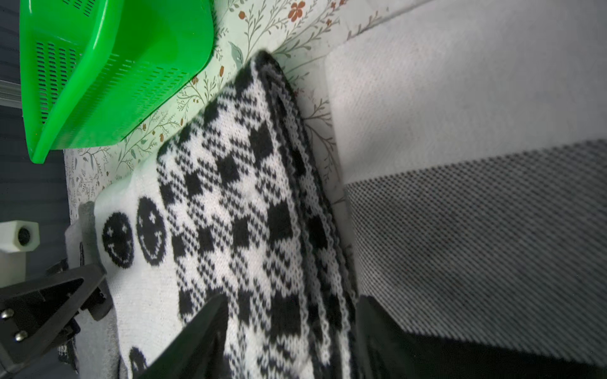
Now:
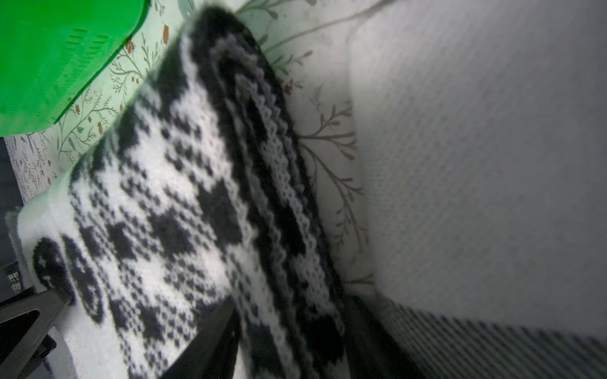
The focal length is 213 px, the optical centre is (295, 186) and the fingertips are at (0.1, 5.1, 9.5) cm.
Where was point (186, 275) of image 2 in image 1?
[235, 196]
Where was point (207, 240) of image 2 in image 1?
[249, 166]
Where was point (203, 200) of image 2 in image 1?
[251, 142]
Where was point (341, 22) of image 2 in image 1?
[323, 57]
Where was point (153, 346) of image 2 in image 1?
[206, 259]
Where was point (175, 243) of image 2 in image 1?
[229, 174]
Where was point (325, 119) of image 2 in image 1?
[316, 106]
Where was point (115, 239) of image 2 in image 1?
[189, 183]
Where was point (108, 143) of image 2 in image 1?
[195, 124]
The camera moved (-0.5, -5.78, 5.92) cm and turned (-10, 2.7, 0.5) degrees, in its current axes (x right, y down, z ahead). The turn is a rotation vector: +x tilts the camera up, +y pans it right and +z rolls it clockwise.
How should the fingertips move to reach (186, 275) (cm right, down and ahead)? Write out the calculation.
Same point in image 1: (235, 196)
Lens distortion: small
With the camera's turn undone = (235, 196) rotated by (10, -2.7, -0.5) degrees = (223, 159)
Parallax in y = 159 - 275 = -116 px
Pixels from centre = 159 - 186 = -27 px
Depth = (focal length * move down - pixels from centre * move ahead) / parallax = (213 * (-5.78) - (-27) * 5.92) / (-116) = (-1231.14 - (-159.84)) / (-116) = -1071.3 / (-116) = 9.2 cm
Right of the camera ~ -4.7 cm
Down from the camera ~ 3.6 cm
From the fingertips = (right, down, depth) - fingertips = (-4.7, 3.6, 9.2) - (0.1, 5.1, 9.5) = (-4.8, -1.5, -0.3) cm
Between the fingers? maybe
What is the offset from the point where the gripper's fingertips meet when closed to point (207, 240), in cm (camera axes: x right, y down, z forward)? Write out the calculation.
Same point in image 1: (249, 166)
Lens distortion: small
With the camera's turn undone = (249, 166) rotated by (10, -2.7, -0.5) degrees = (236, 127)
Parallax in y = 127 - 240 = -113 px
Pixels from centre = 127 - 186 = -59 px
Depth = (focal length * move down - pixels from centre * move ahead) / parallax = (213 * (-5.78) - (-59) * 5.92) / (-113) = (-1231.14 - (-349.28)) / (-113) = -881.86 / (-113) = 7.8 cm
Right of the camera ~ -3.2 cm
Down from the camera ~ 1.8 cm
From the fingertips = (right, down, depth) - fingertips = (-3.2, 1.8, 7.8) - (0.1, 5.1, 9.5) = (-3.3, -3.3, -1.7) cm
Between the fingers? no
